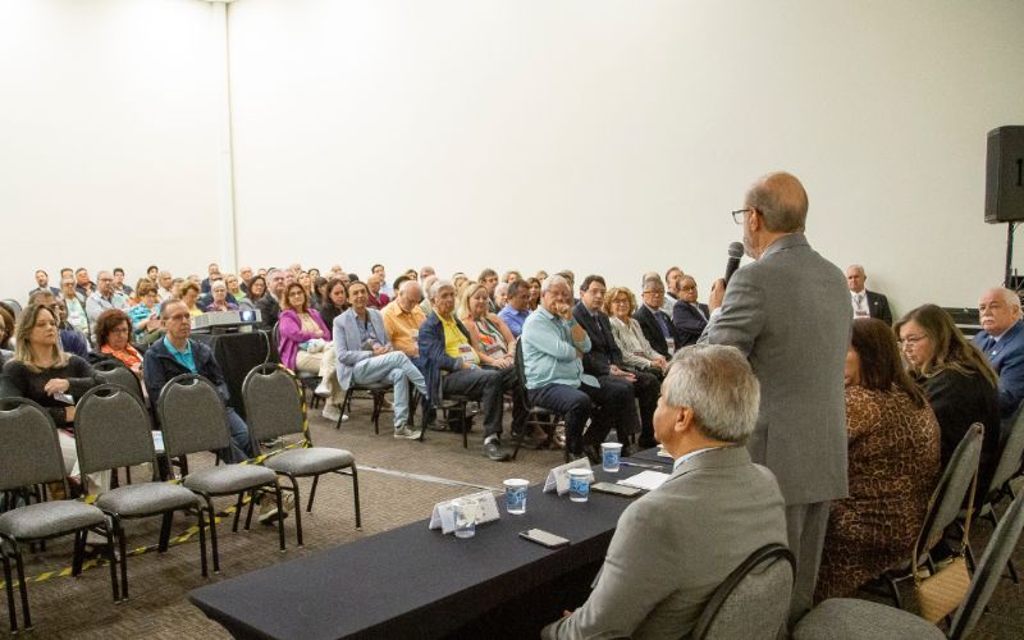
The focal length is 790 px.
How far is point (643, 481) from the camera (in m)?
2.764
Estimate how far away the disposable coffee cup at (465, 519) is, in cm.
221.7
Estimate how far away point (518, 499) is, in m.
2.396
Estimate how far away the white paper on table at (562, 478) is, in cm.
260.7
